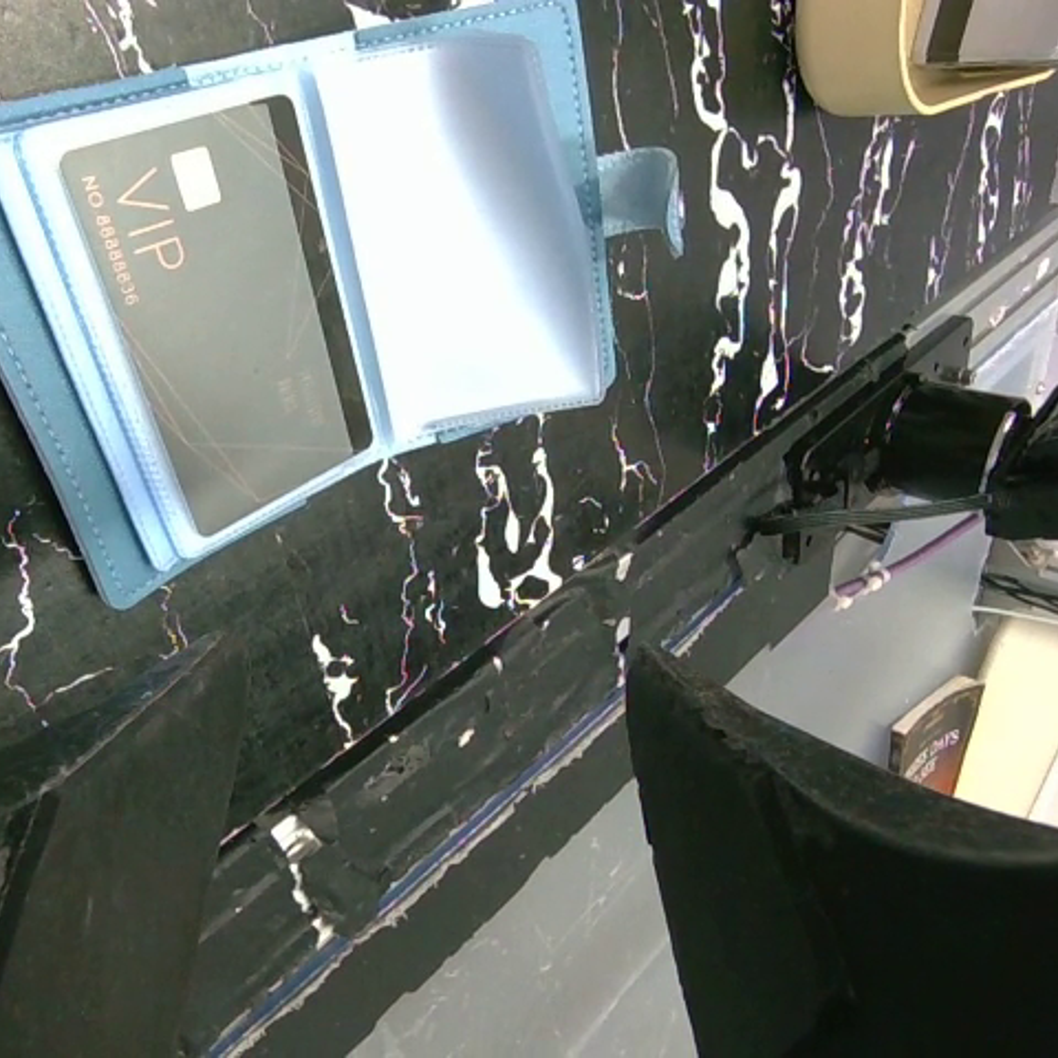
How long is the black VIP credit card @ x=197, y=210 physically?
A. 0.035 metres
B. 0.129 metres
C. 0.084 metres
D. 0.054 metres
C. 0.084 metres
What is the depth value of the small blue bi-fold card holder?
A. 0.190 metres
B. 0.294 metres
A. 0.190 metres
